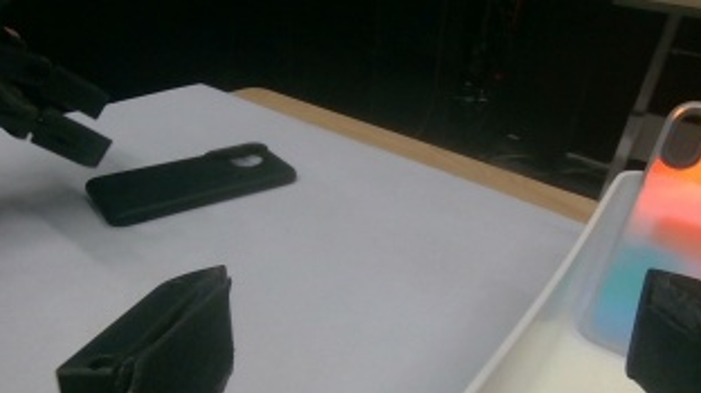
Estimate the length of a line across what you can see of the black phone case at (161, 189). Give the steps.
Actual span ≈ 16.2 cm
Opposite edges: (94, 205), (285, 162)
Span in pixels = √((285 − 94)² + (205 − 162)²) = 196 px
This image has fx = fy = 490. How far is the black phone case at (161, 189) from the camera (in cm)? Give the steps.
Distance from the camera = focal length × actual span / span in pixels = 490 × 16.2 / 196 = 40.5 cm
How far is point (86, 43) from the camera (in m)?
1.120
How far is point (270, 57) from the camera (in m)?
1.586
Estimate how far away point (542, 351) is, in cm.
24.4
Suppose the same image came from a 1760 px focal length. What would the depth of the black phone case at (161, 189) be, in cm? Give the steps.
Distance from the camera = focal length × actual span / span in pixels = 1760 × 16.2 / 196 = 145.5 cm
